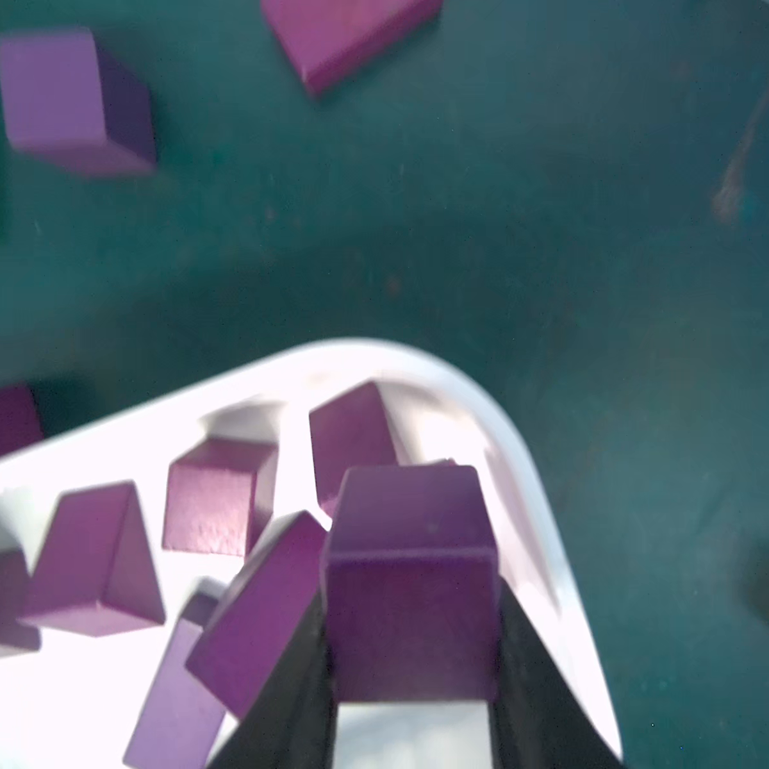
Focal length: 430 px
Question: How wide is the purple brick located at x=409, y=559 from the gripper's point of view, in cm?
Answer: Roughly 3.0 cm.

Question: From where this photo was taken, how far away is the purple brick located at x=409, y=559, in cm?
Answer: Roughly 7.2 cm.

